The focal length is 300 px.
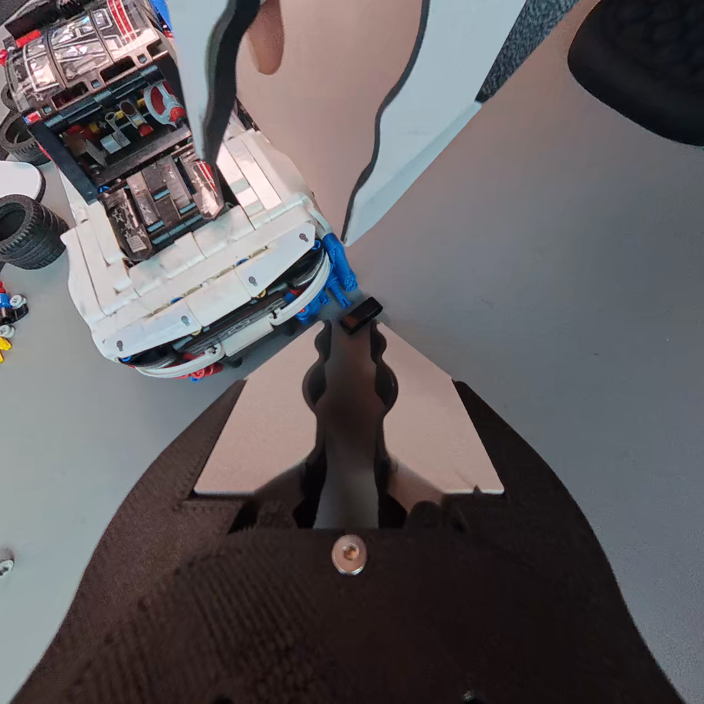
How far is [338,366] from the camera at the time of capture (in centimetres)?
15.4

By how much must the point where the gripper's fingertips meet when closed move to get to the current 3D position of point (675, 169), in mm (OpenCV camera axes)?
(173, -83, 6)

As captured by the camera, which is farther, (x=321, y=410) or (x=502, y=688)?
(x=321, y=410)

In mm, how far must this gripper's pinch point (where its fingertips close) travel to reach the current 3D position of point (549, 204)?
129

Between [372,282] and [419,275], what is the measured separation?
0.026m

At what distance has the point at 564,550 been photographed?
5.4 cm

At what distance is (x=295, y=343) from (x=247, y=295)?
0.033m

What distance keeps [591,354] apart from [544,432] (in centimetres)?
4.4

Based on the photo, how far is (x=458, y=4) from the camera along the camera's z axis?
6.6 centimetres

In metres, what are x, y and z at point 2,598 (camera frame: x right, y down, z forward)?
(-0.167, 0.118, 0.141)

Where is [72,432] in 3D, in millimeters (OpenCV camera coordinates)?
(-153, 44, 162)

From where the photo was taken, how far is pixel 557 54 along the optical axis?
19.2 centimetres

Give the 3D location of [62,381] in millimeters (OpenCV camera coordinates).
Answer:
(-168, 17, 171)

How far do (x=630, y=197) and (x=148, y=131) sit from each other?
0.847 ft

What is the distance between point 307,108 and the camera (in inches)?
8.20

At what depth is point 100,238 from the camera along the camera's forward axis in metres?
0.134

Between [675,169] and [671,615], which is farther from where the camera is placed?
[675,169]

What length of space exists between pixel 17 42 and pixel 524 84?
12.83 inches

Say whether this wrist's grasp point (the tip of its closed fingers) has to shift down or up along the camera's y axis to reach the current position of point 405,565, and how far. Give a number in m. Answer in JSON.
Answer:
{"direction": "down", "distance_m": 0.050}

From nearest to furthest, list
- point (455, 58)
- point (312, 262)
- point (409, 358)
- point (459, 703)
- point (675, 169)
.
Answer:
point (459, 703) → point (455, 58) → point (409, 358) → point (312, 262) → point (675, 169)

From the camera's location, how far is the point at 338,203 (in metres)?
0.182

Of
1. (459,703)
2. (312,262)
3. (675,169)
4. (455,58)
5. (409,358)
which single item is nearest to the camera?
(459,703)

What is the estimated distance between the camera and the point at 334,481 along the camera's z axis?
13.8 cm

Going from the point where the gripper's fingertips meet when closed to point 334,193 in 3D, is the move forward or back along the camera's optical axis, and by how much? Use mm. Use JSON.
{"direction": "forward", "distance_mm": 33}

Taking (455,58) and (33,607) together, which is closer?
(455,58)

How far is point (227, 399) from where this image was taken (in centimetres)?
8.7
